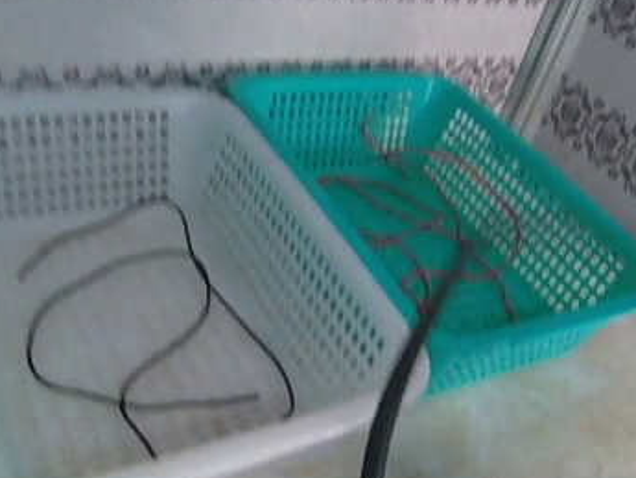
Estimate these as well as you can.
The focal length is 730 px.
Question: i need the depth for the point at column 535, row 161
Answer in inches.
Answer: 26.7 in

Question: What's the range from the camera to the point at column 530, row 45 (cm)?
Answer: 87.9 cm

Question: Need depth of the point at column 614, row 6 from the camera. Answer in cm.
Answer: 81.0 cm

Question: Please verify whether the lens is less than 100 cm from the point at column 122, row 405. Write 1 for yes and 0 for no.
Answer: 1

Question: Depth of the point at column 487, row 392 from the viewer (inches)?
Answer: 22.5 in

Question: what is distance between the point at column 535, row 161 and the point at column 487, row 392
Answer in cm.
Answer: 23.2 cm

